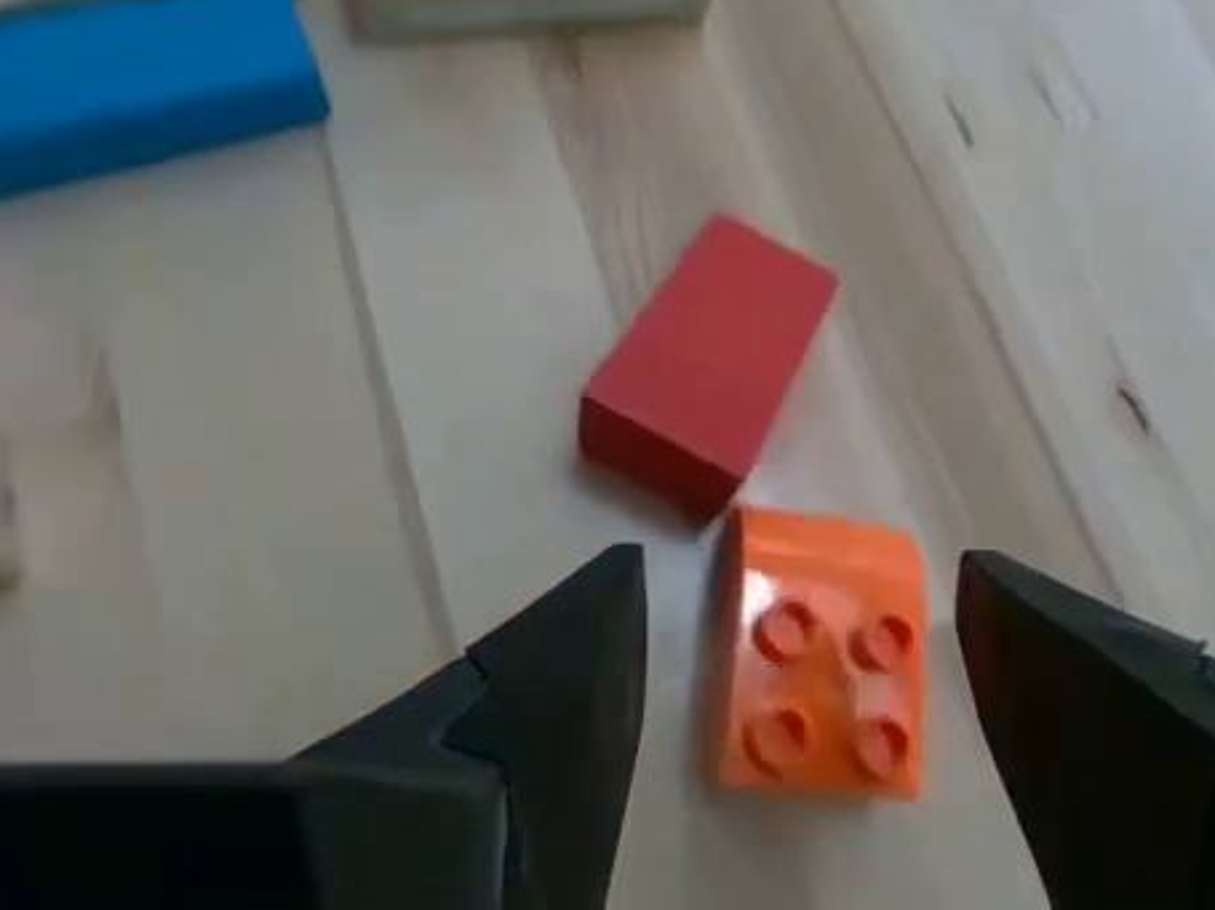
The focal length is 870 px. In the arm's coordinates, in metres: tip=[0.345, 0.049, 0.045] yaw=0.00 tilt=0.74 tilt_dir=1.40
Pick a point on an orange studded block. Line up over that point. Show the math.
Orange studded block: at (829, 657)
Going straight down, the gripper lands at: (773, 617)
Gap right in the image ≈ 0.009 m
Gap up in the image ≈ -0.006 m
Image right, in the arm's axes = (cos(yaw), sin(yaw)) = (cos(0.00), sin(0.00)) = (1.000, 0.000)
Image up, in the arm's axes = (-sin(yaw), cos(yaw)) = (0.000, 1.000)
Move = gap right × image right + gap up × image up = 0.009 × (1.000, 0.000) + (-0.006) × (0.000, 1.000) = (0.009, -0.006) m
New position = tip + move = (0.345, 0.049) + (0.009, -0.006) = (0.354, 0.043) m
Length of the move = √(0.009² + (-0.006)²) = 0.011 m
Lined up to begin with (within 0.02 m)? 0.011 < 0.02, so yes
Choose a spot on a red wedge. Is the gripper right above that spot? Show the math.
Red wedge: at (706, 364)
Going straight down, the gripper lands at: (773, 617)
Gap right in the image ≈ -0.011 m
Gap up in the image ≈ 0.043 m
Image right, in the arm's axes = (cos(yaw), sin(yaw)) = (cos(0.00), sin(0.00)) = (1.000, 0.000)
Image up, in the arm's axes = (-sin(yaw), cos(yaw)) = (0.000, 1.000)
Move = gap right × image right + gap up × image up = -0.011 × (1.000, 0.000) + 0.043 × (0.000, 1.000) = (-0.011, 0.043) m
New position = tip + move = (0.345, 0.049) + (-0.011, 0.043) = (0.334, 0.092) m
Length of the move = √((-0.011)² + 0.043²) = 0.044 m
Lined up (within 0.02 m)? 0.044 ≥ 0.02, so no
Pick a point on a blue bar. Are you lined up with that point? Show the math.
Blue bar: at (94, 97)
Going straight down, the gripper lands at: (773, 617)
Gap right in the image ≈ -0.120 m
Gap up in the image ≈ 0.086 m
Image right, in the arm's axes = (cos(yaw), sin(yaw)) = (cos(0.00), sin(0.00)) = (1.000, 0.000)
Image up, in the arm's axes = (-sin(yaw), cos(yaw)) = (0.000, 1.000)
Move = gap right × image right + gap up × image up = -0.120 × (1.000, 0.000) + 0.086 × (0.000, 1.000) = (-0.120, 0.086) m
New position = tip + move = (0.345, 0.049) + (-0.120, 0.086) = (0.225, 0.135) m
Length of the move = √((-0.120)² + 0.086²) = 0.148 m
Lined up (within 0.02 m)? 0.148 ≥ 0.02, so no
